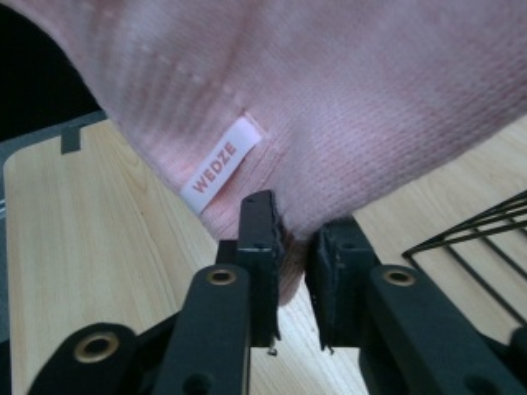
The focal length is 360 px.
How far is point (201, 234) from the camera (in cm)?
30.3
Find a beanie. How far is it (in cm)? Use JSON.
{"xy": [371, 99], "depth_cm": 9.1}
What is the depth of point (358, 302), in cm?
7.8
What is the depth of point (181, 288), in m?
0.271
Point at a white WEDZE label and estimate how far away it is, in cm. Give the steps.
Location: (221, 165)
Endpoints: (210, 153), (233, 172)
Size in the image = sqrt((233 - 210)^2 + (172 - 153)^2) = 30 px
Physical size ≈ 1.2 cm
Distance from the camera = focal length * physical size / size in the image = 360 * 1.2 / 30 = 14.4 cm
